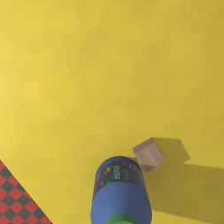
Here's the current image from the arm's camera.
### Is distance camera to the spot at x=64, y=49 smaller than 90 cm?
yes

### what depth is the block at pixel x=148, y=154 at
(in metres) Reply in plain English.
The depth of the block at pixel x=148, y=154 is 0.382 m.

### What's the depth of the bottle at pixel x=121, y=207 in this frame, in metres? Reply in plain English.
The camera is separated from the bottle at pixel x=121, y=207 by 0.296 m.

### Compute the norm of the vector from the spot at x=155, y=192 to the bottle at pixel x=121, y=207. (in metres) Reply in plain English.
Measured in 3D, the distance from the spot at x=155, y=192 to the bottle at pixel x=121, y=207 is 0.124 m.

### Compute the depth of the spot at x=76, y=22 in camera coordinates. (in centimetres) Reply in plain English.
In this image, the depth of the spot at x=76, y=22 is roughly 38.5 cm.

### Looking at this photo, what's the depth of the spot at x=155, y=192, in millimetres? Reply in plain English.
Relative to the camera, the spot at x=155, y=192 sits at a depth of 413 mm.

